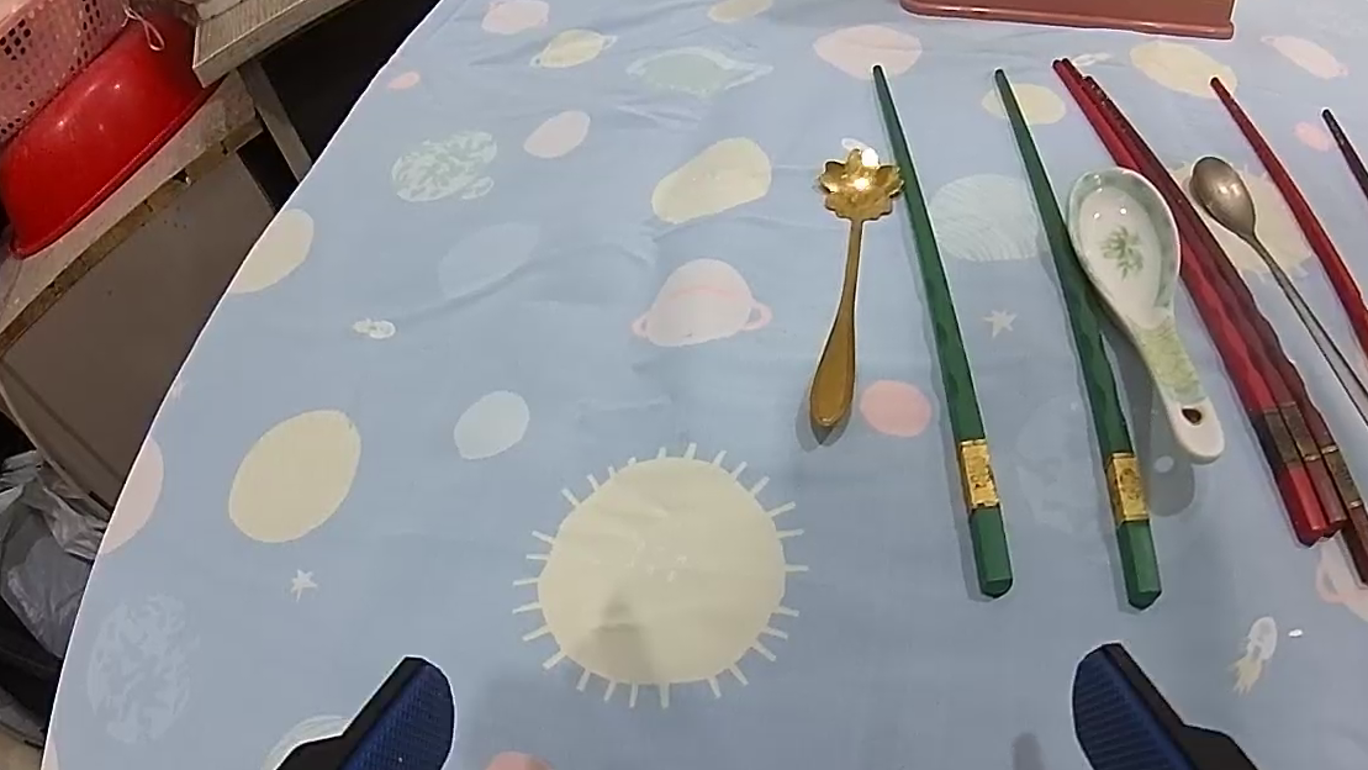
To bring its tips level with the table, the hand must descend 1.5 in.
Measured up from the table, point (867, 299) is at 0.0 in.
